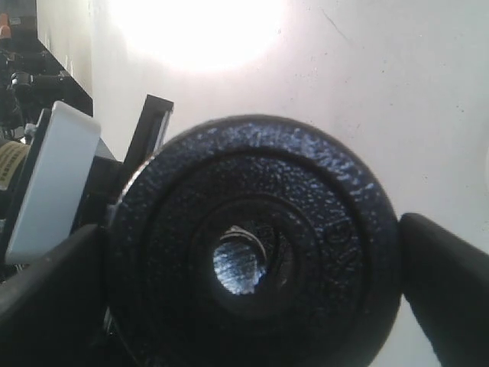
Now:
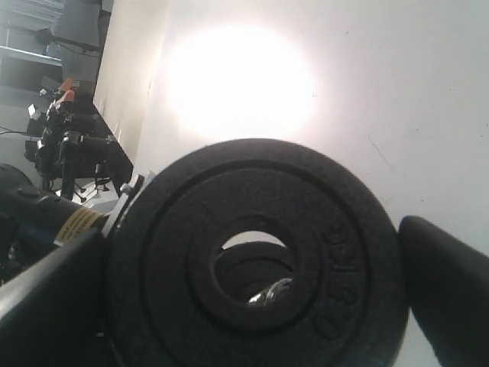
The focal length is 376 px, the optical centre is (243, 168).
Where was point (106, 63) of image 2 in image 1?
out of view
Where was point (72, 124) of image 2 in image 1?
[19, 64]
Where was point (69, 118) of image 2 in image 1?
[12, 57]
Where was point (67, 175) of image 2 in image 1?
[27, 120]
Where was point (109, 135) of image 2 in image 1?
[61, 71]
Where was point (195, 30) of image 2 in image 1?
out of view
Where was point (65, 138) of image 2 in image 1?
[13, 81]
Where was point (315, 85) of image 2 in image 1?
out of view
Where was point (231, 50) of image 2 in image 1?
out of view
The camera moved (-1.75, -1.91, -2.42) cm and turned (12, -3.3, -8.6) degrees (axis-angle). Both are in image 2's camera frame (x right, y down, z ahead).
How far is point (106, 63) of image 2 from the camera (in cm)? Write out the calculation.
In image 1: out of view, so can't triangulate
Depth by eye ≈ 289.2 cm
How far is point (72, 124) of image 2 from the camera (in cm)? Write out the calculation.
In image 1: (19, 64)
Lens distortion: small
With the camera's turn undone = (19, 64) rotated by (-12, 3.3, 8.6) degrees = (67, 119)
Disparity in x = 67 - 72 = -5 px, too small to triangulate
Depth by eye ≈ 176.6 cm
